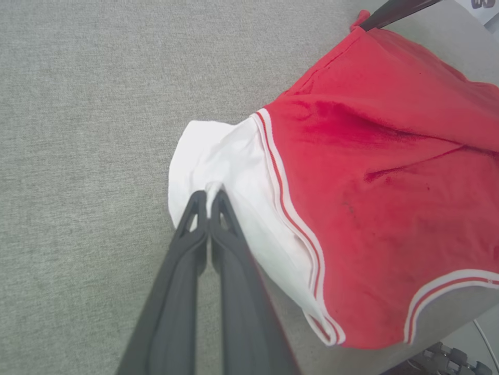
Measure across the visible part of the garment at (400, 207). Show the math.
Real size ≈ 26.4 cm
Edge pixels: (270, 103), (498, 285)
Apparent size = √((498 − 270)² + (285 − 103)²) = 292 px
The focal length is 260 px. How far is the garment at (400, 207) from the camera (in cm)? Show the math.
Depth = focal length × real size ÷ apparent size = 260 × 26.4 ÷ 292 = 23.5 cm
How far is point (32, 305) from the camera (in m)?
0.141
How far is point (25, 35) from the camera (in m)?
0.205
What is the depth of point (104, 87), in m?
0.198
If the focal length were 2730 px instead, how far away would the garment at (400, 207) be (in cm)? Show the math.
Depth = focal length × real size ÷ apparent size = 2730 × 26.4 ÷ 292 = 246.8 cm
